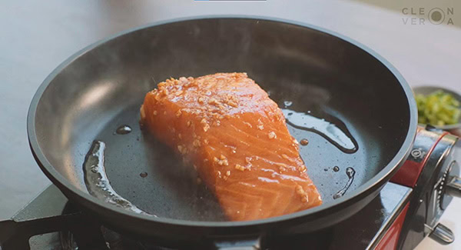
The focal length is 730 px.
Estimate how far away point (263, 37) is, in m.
0.66
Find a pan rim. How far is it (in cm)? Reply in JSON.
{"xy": [220, 224], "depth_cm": 44.3}
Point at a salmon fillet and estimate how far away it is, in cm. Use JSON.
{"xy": [233, 142], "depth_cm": 54.6}
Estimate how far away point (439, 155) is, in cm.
55.7
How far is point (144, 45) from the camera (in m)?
0.65
